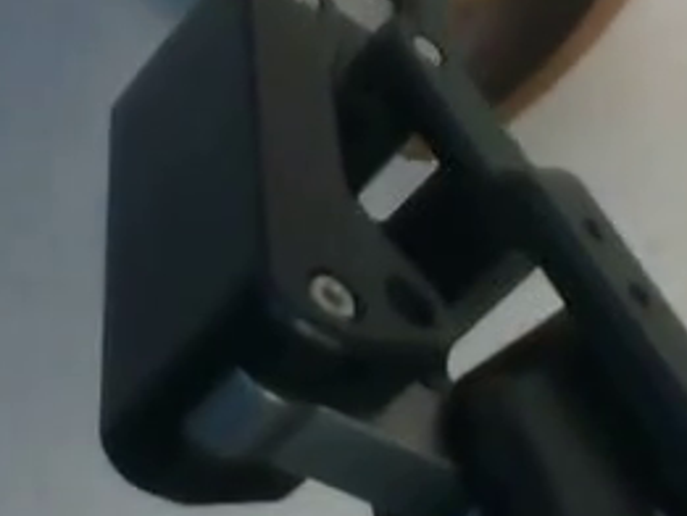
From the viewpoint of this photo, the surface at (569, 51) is 305 mm away.
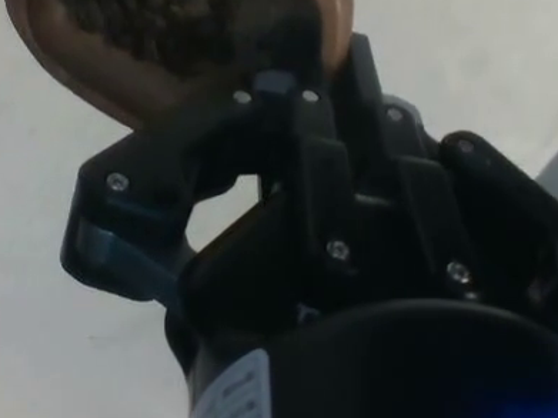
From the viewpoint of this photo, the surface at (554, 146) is 725 mm away.
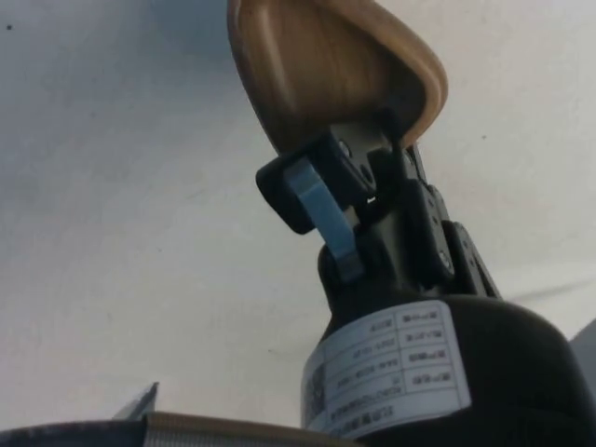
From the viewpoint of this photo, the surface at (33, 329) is 407 mm away.
